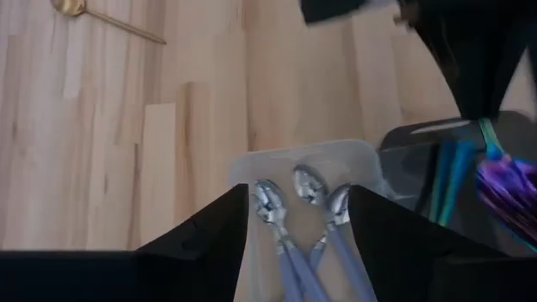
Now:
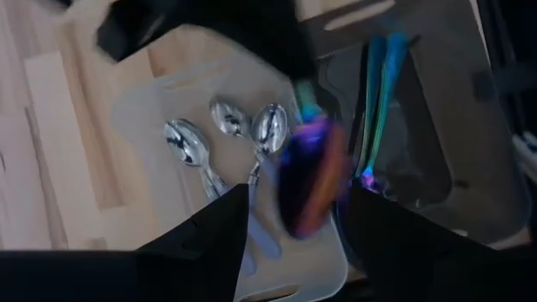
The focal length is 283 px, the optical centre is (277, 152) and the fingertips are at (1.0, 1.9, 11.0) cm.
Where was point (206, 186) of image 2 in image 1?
[276, 243]
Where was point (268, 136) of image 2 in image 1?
[341, 209]
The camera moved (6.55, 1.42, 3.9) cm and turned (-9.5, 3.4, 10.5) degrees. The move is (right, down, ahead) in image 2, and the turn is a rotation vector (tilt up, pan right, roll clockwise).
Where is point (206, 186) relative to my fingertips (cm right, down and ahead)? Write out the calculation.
In image 1: (276, 243)
Lens distortion: small
Corrected for the turn = (276, 243) rotated by (9.5, -3.4, -10.5) degrees = (271, 194)
Shift in x = 271 - 206 = 65 px
Pixels from centre = 271 - 277 = -6 px
Depth = (focal length * move right - pixels from centre * move ahead) / shift = (283 * 6.55 - (-6) * 3.9) / 65 = (1853.65 - (-23.4)) / 65 = 1877.05 / 65 = 28.9 cm
Right of the camera = (x - centre x) * depth / focal length = (206 - 277) * 28.9 / 283 = -7.3 cm
Down from the camera = (y - centre y) * depth / focal length = (186 - 152) * 28.9 / 283 = 3.5 cm
From the fingertips = (right, down, depth) - fingertips = (-7.3, 3.5, 28.9) - (1.0, 1.9, 11.0) = (-8.3, 1.6, 17.9) cm
Between the fingers? no
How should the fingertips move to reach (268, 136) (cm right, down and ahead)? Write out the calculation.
In image 1: (341, 209)
Lens distortion: small
Corrected for the turn = (341, 209) rotated by (9.5, -3.4, -10.5) degrees = (328, 151)
Shift in x = 328 - 268 = 60 px
Pixels from centre = 328 - 277 = 51 px
Depth = (focal length * move right - pixels from centre * move ahead) / shift = (283 * 6.55 - 51 * 3.9) / 60 = (1853.65 - 198.9) / 60 = 1654.75 / 60 = 27.6 cm
Right of the camera = (x - centre x) * depth / focal length = (268 - 277) * 27.6 / 283 = -0.9 cm
Down from the camera = (y - centre y) * depth / focal length = (136 - 152) * 27.6 / 283 = -1.6 cm
From the fingertips = (right, down, depth) - fingertips = (-0.9, -1.6, 27.6) - (1.0, 1.9, 11.0) = (-1.9, -3.5, 16.6) cm
Between the fingers? no
